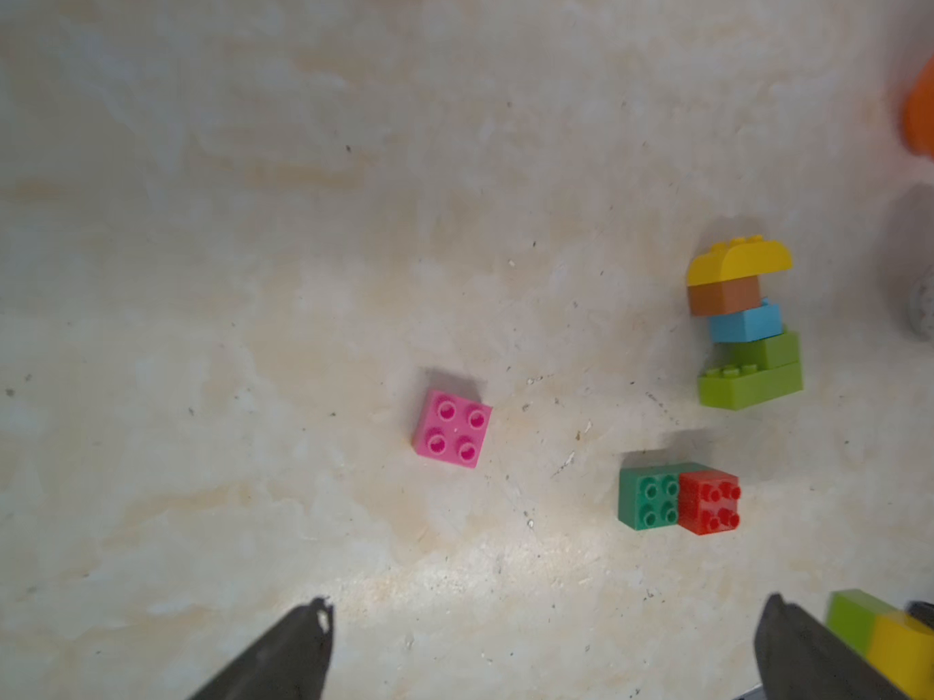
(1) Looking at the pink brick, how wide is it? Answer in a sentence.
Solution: I'd estimate 3.5 cm.
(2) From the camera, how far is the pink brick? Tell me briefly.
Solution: Looks like 23.2 cm.
